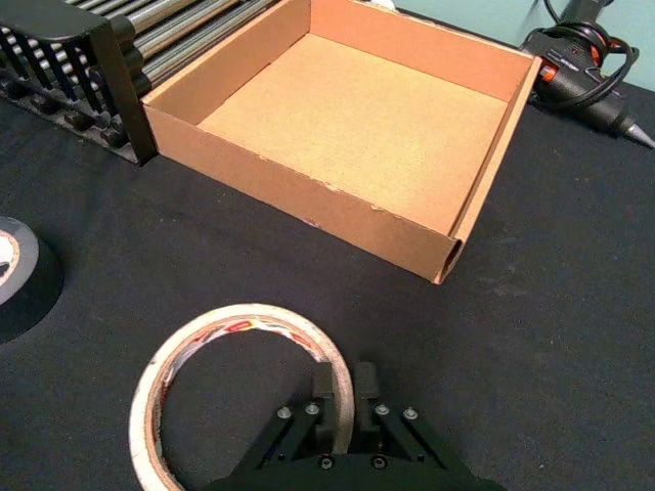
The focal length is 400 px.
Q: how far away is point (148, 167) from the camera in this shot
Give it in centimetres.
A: Depth: 25.8 cm.
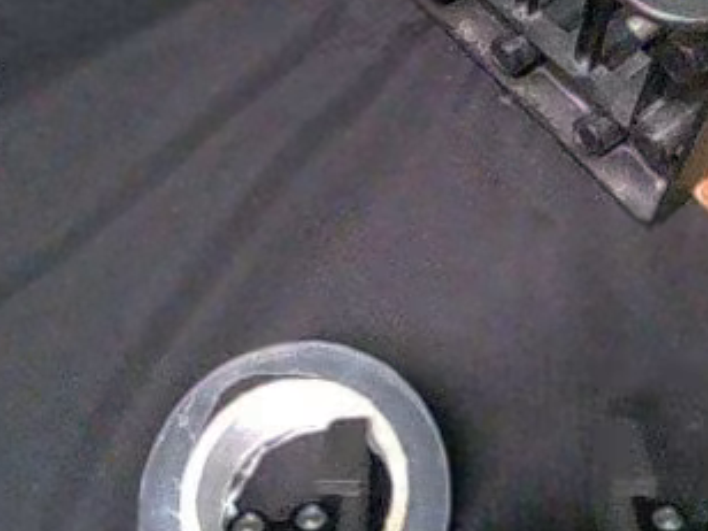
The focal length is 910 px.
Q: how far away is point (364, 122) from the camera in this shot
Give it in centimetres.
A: Depth: 24.1 cm.
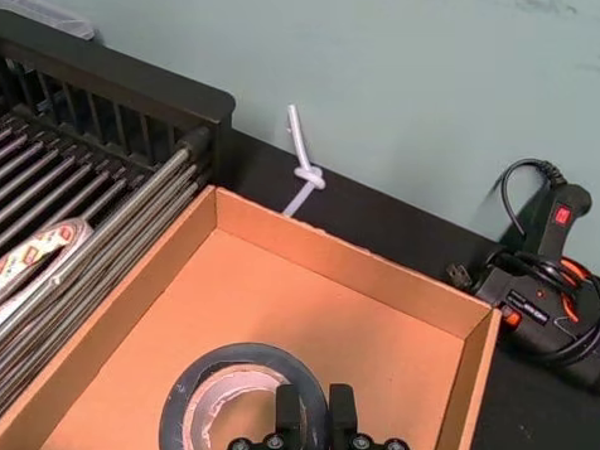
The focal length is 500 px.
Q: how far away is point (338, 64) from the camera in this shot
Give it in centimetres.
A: Depth: 36.1 cm.
